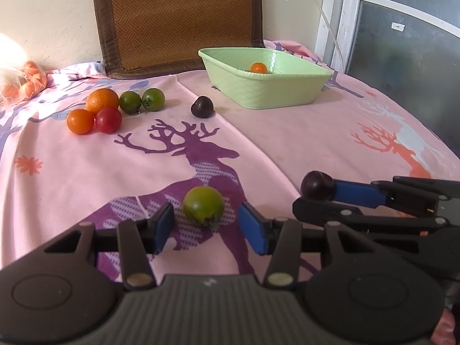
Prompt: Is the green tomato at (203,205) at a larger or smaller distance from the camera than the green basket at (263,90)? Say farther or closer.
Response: closer

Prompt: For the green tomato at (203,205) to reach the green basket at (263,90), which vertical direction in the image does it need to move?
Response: up

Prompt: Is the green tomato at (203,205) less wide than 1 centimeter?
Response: no

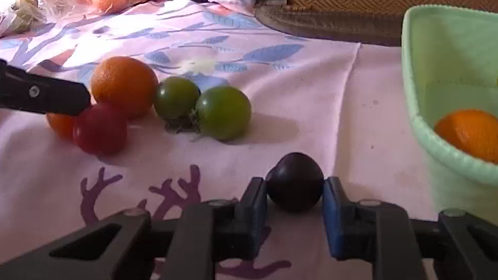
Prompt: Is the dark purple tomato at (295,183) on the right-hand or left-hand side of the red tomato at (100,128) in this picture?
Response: right

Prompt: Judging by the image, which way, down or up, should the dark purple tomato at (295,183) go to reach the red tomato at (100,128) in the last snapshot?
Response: up

